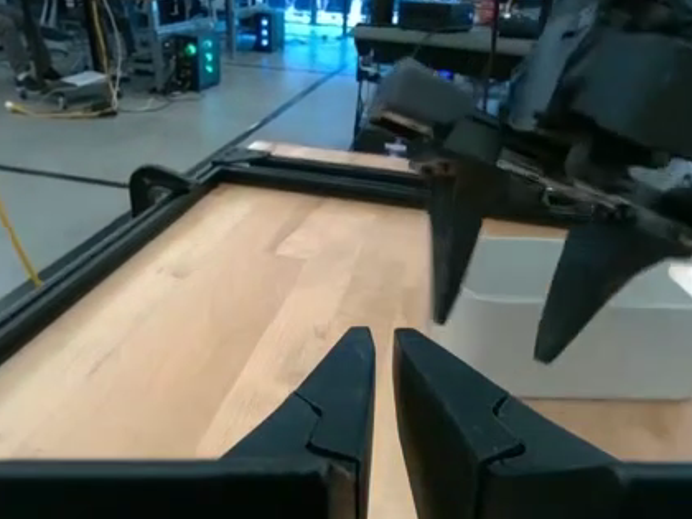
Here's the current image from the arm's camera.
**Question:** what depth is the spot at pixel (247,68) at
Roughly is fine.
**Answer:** Its depth is about 501cm.

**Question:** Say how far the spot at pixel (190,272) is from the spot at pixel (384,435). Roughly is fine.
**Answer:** Around 24cm, point to point.

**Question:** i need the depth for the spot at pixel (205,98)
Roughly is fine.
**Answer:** Somewhere near 426cm.

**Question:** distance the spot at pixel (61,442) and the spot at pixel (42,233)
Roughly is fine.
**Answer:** Straight line: 225cm.

